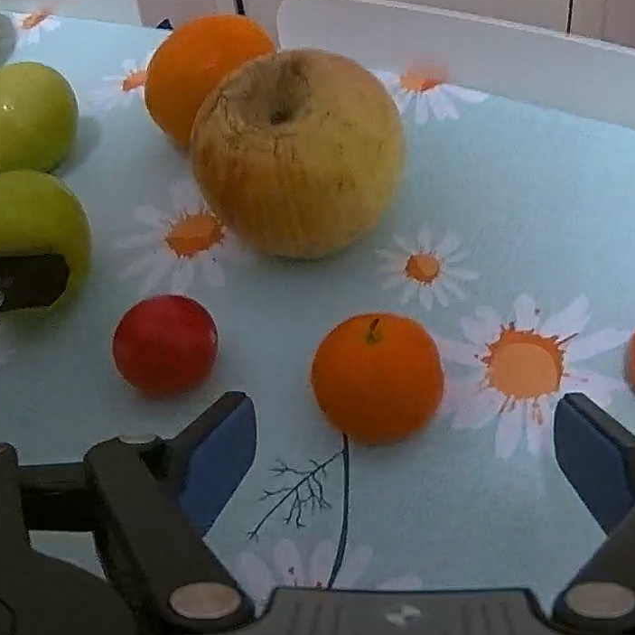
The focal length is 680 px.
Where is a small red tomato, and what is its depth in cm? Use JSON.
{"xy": [163, 348], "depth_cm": 18.8}
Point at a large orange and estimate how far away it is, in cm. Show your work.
Position in the image: (212, 46)
Edges: (152, 118), (245, 16)
Size in the image = sqrt((245 - 152)**2 + (118 - 16)**2) = 138 px
Physical size ~ 5.9 cm
Distance from the camera = focal length * physical size / size in the image = 680 * 5.9 / 138 = 29.1 cm
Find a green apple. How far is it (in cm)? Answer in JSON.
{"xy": [22, 120], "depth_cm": 25.4}
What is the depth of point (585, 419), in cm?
12.1
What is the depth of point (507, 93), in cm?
29.7
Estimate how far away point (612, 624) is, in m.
0.054
